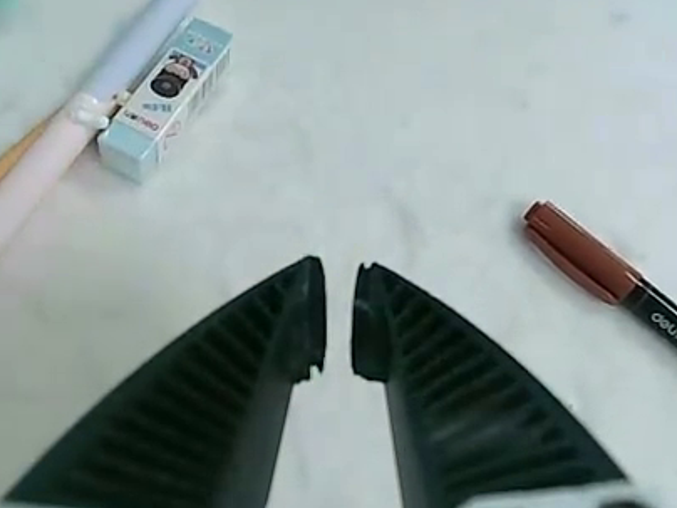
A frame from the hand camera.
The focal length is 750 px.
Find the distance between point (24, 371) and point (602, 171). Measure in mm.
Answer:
approx. 201 mm
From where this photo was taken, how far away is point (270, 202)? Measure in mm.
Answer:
approx. 250 mm
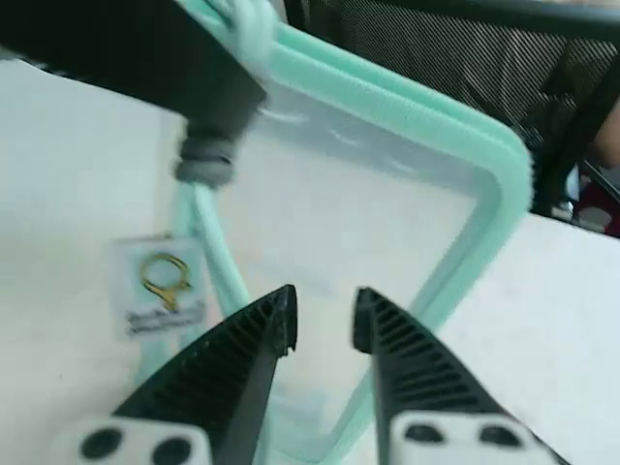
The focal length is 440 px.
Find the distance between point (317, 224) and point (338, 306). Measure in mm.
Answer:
approx. 96 mm
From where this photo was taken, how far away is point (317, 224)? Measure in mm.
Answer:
approx. 409 mm
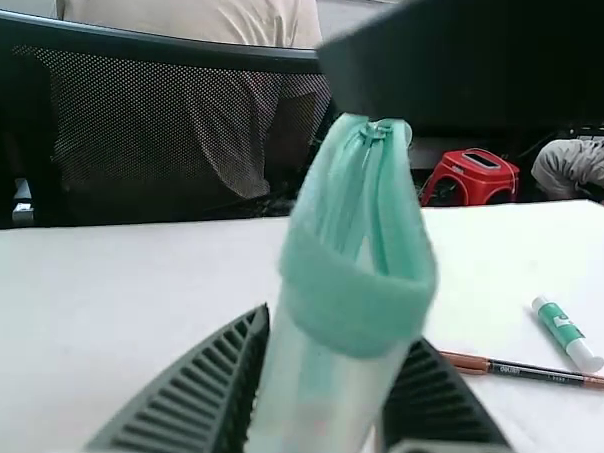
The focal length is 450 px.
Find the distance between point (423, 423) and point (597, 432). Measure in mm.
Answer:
approx. 272 mm
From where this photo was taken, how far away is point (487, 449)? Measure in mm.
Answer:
approx. 85 mm
